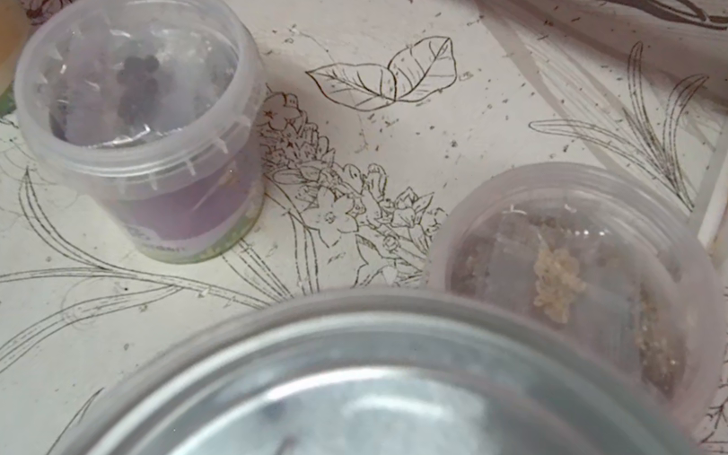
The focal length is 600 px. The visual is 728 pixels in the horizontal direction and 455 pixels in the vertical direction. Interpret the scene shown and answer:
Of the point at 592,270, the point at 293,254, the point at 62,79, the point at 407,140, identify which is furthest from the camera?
the point at 407,140

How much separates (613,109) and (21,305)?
236 mm

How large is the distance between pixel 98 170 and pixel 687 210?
202 millimetres

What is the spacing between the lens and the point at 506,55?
10.49 inches

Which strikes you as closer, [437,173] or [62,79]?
[62,79]

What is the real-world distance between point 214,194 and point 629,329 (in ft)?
0.407

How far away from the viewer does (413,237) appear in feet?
0.727

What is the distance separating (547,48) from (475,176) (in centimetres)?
7.6

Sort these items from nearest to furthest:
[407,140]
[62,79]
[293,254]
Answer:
[62,79]
[293,254]
[407,140]

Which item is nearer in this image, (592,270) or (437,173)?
(592,270)

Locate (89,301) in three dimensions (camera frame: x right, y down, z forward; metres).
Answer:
(-0.094, 0.023, 0.213)

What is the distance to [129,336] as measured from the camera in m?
0.207

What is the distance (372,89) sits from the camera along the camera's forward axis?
0.258 m

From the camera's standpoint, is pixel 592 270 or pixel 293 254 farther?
pixel 293 254

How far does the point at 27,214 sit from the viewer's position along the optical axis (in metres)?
0.231

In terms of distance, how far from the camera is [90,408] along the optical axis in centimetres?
19.5

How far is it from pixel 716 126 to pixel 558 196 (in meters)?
0.134

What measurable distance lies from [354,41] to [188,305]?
5.21 inches

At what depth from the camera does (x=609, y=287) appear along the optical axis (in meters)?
0.145

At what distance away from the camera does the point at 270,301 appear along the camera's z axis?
0.211 m

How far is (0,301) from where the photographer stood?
21.4cm

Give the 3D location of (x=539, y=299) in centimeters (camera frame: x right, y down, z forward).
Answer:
(4.2, 1.6, 14.3)

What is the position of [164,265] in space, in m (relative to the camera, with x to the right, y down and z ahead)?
(-0.070, 0.012, 0.220)
